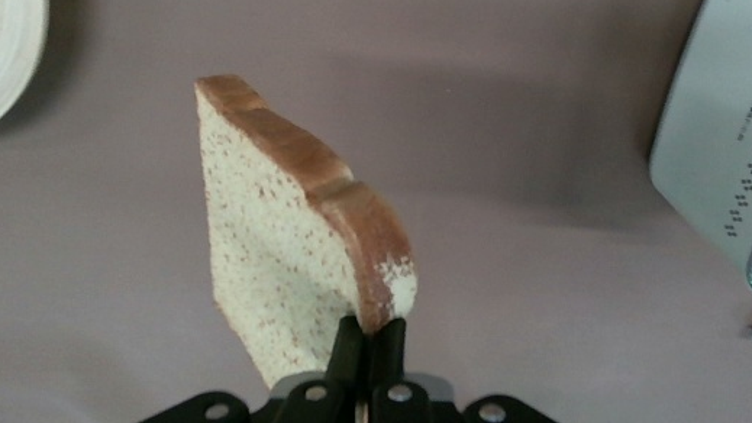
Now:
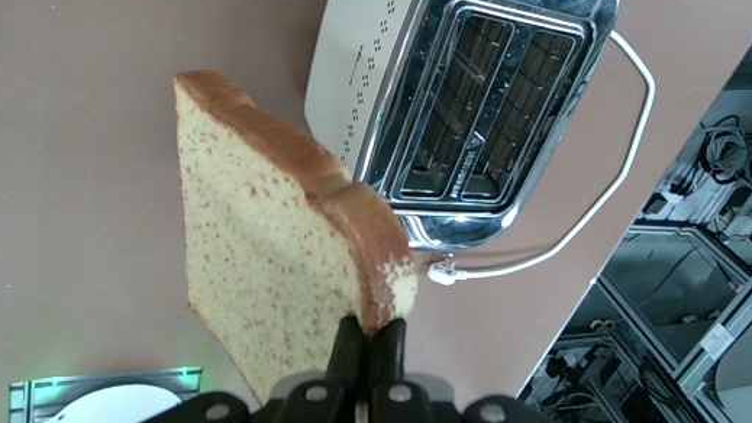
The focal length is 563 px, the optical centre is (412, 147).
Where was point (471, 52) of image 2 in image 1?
out of view
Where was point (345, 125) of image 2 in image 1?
[736, 179]
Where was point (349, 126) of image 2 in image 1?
[745, 181]
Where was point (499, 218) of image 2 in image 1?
out of view
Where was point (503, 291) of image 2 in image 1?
out of view
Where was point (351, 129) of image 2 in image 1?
[748, 183]
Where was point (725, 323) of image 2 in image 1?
out of view
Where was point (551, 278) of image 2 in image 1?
out of view
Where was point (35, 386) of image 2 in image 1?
out of view
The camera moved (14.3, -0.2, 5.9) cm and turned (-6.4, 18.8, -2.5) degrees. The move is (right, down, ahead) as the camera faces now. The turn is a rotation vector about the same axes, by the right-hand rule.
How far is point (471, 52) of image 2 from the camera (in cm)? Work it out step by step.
In image 1: out of view, so can't triangulate
Estimated depth ≈ 39.1 cm
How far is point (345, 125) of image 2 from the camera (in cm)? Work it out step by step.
In image 1: (736, 179)
Lens distortion: small
Corrected for the turn = (736, 179) rotated by (6.4, -18.8, 2.5) degrees = (522, 124)
Shift in x = 522 - 345 = 177 px
Pixels from centre = 522 - 412 = 110 px
Depth = (focal length · move right - pixels from centre · move ahead) / shift = (563 · 14.3 - 110 · 5.9) / 177 = (8050.9 - 649) / 177 = 7401.9 / 177 = 41.8 cm
